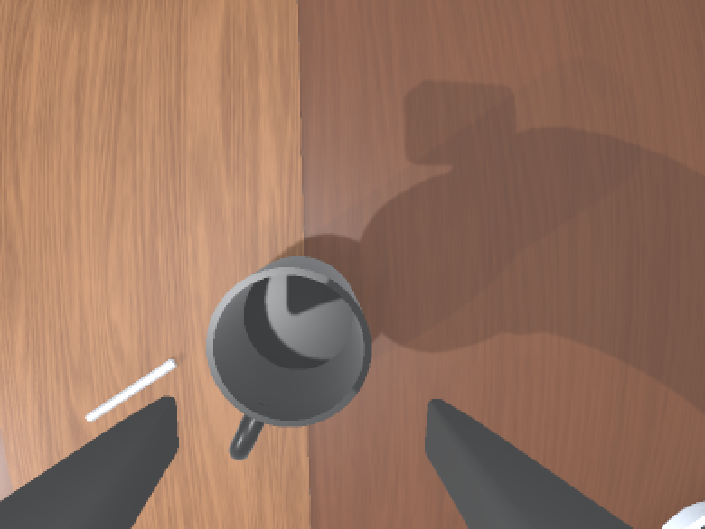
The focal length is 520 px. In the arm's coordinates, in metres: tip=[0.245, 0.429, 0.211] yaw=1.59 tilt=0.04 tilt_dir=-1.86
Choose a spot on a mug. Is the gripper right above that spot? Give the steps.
Mug: at (288, 347)
Where the gripper would land: (313, 327)
Error right in the image ≈ -0.013 m
Error up in the image ≈ -0.012 m
Image right, in the arm's axes = (cos(yaw), sin(yaw)) = (cos(1.59), sin(1.59)) = (-0.019, 1.000)
Image up, in the arm's axes = (-sin(yaw), cos(yaw)) = (-1.000, -0.019)
Move = error right * image right + error up * image up = -0.013 * (-0.019, 1.000) + (-0.012) * (-1.000, -0.019) = (0.012, -0.013) m
Goal = tip + move = (0.245, 0.429) + (0.012, -0.013) = (0.257, 0.416) m
Length of the move = sqrt(0.012^2 + (-0.013)^2) = 0.018 m
Lined up (within 0.02 m)? 0.018 < 0.02, so yes
